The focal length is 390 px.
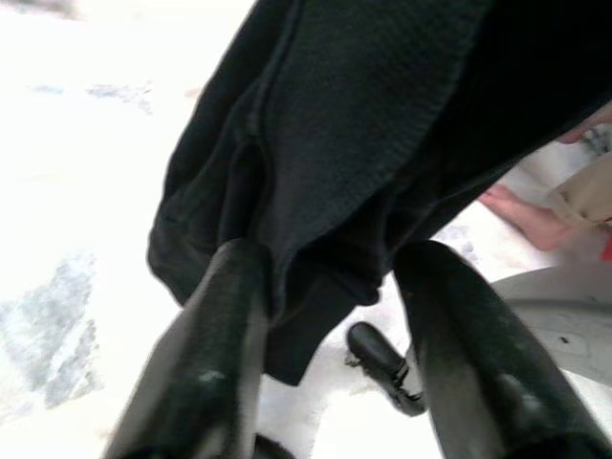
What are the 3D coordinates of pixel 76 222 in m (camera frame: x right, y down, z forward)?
(-0.404, -0.015, 0.666)

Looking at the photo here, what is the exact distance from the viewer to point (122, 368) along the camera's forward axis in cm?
60.5

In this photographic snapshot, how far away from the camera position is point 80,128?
2.407ft

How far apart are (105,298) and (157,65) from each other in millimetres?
511

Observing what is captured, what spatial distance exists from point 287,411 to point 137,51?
31.13 inches

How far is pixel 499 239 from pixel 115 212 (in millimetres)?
822

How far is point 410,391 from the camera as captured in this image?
0.61 m

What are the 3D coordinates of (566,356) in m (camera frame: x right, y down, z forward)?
(0.199, 0.097, 0.301)

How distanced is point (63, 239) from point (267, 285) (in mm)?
699

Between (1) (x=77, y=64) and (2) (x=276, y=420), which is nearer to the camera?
(2) (x=276, y=420)

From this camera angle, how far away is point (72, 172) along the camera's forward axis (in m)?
0.70

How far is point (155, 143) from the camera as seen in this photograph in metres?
0.76

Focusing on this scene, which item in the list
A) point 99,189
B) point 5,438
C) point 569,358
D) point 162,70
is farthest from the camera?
point 162,70

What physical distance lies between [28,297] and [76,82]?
1.428ft

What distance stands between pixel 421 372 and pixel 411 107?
5.1 cm

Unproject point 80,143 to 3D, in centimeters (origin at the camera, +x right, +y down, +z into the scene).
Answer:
(-43.2, -16.4, 72.2)

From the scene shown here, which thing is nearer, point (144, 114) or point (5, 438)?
point (5, 438)

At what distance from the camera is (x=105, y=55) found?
0.81 m

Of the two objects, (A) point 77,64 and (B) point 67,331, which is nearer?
(B) point 67,331

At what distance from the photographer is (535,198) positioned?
3.273 feet

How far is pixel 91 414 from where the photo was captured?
1.883 ft

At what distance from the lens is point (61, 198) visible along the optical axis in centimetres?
67.5

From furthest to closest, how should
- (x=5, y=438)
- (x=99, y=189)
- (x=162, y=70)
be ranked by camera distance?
(x=162, y=70) → (x=99, y=189) → (x=5, y=438)
